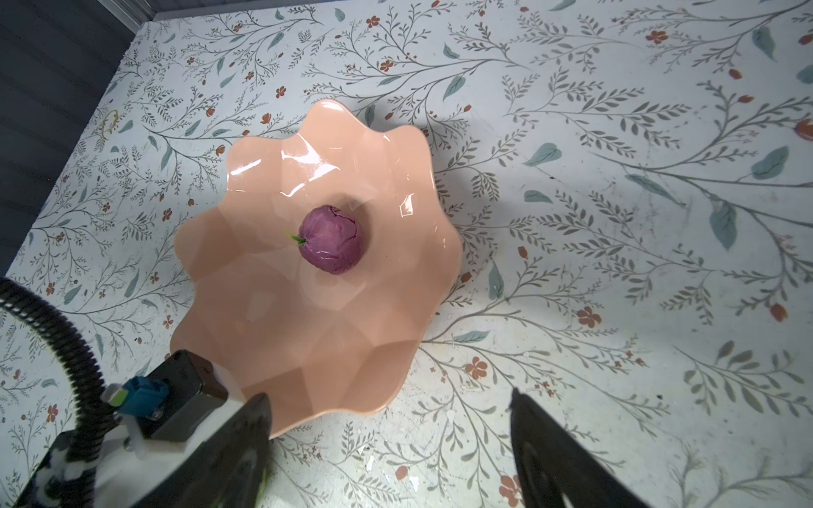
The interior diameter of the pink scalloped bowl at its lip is 231 millimetres.
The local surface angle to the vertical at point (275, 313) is 66 degrees.
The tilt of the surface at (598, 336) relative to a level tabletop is 0 degrees.
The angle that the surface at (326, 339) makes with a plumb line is 62 degrees.
